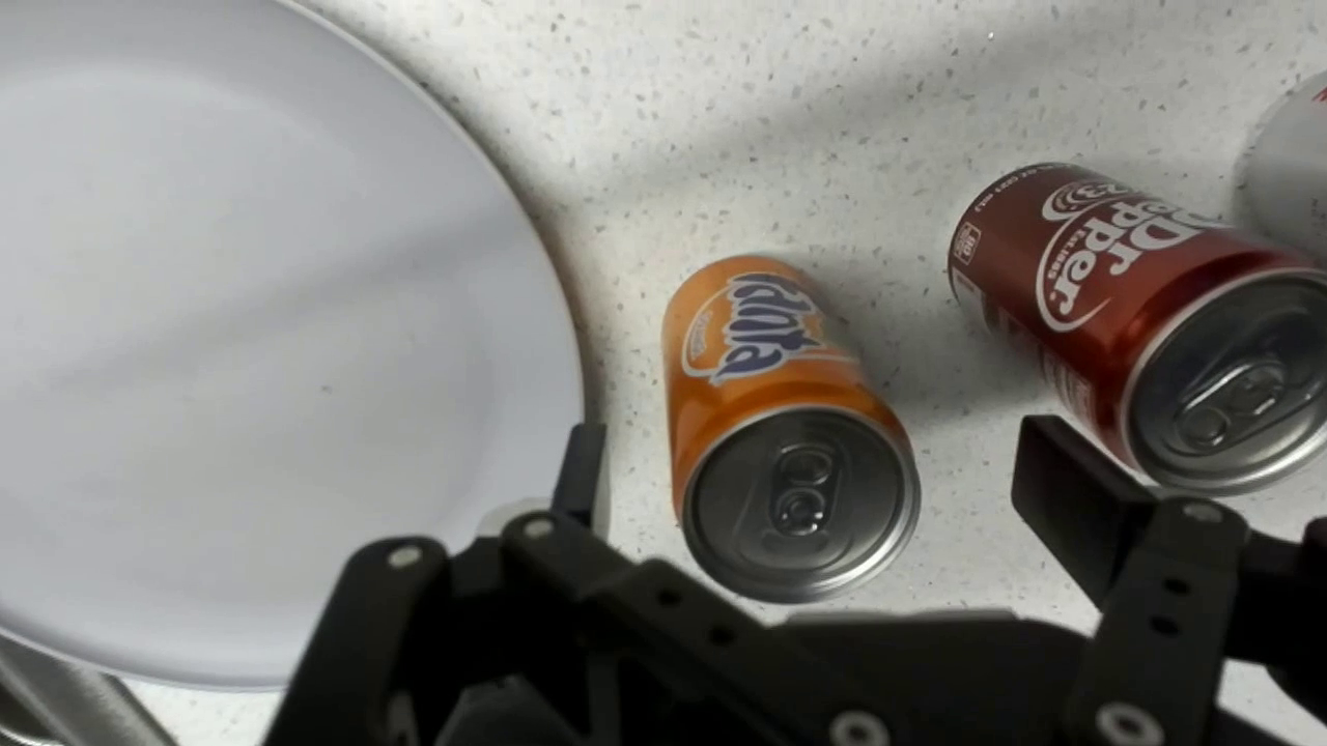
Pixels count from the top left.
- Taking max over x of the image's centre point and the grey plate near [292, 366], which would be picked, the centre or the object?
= the centre
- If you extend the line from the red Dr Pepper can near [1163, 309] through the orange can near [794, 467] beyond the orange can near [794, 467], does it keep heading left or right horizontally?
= left
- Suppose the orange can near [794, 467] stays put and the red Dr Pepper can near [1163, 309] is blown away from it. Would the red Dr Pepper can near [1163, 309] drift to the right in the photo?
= yes
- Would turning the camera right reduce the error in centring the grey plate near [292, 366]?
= no
